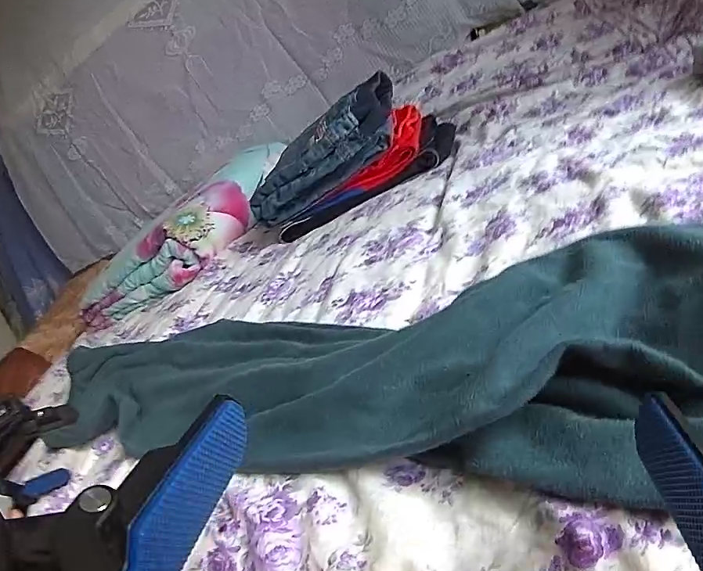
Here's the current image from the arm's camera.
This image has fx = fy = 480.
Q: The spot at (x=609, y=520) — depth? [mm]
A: 109
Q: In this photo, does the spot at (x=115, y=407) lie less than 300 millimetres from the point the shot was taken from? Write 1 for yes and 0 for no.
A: 0
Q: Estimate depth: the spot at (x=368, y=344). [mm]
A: 238
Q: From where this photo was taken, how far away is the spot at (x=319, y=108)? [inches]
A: 39.5
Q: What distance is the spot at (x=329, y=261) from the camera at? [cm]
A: 48.9
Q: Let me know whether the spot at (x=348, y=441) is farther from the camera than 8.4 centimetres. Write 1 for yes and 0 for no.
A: 1
